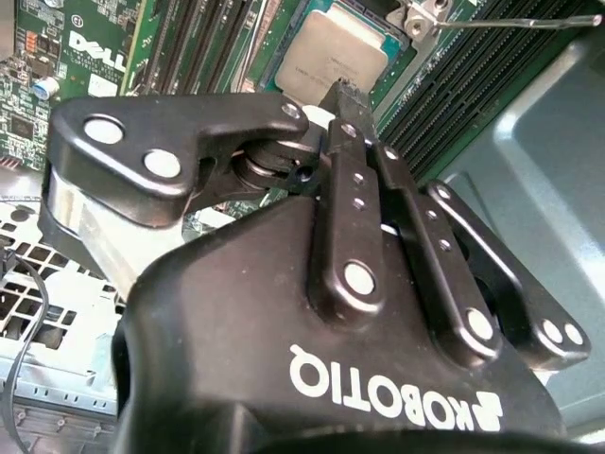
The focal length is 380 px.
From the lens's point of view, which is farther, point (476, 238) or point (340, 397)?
point (476, 238)

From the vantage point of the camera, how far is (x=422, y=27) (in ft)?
0.553

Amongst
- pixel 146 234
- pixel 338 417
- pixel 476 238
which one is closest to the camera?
pixel 338 417

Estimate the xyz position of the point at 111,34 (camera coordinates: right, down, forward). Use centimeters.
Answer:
(-8.3, -8.2, 16.1)

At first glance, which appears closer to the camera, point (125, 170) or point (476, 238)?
point (125, 170)

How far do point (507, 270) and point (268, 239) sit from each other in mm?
77

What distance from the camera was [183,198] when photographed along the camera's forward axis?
8.2cm

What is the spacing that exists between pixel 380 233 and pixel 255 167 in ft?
0.179

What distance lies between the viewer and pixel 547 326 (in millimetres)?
102

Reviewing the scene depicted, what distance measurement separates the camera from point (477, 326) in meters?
0.081

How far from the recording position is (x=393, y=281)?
9.2 cm

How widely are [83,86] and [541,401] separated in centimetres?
20.7

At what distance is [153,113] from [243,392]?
0.070m

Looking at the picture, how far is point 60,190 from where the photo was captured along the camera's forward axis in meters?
0.085

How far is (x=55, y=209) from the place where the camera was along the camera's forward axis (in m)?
0.090

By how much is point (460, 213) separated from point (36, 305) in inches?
10.81

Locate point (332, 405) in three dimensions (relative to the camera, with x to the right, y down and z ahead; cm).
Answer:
(0.5, 3.1, 6.2)

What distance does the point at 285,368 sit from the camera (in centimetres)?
6.3

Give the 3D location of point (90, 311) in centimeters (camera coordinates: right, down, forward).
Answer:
(-15.2, 6.5, 26.8)

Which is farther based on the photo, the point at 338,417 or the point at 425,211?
the point at 425,211

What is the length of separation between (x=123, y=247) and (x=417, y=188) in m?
0.089

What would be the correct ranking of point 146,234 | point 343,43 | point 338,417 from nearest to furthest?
1. point 338,417
2. point 146,234
3. point 343,43

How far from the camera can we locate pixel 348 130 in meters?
0.134
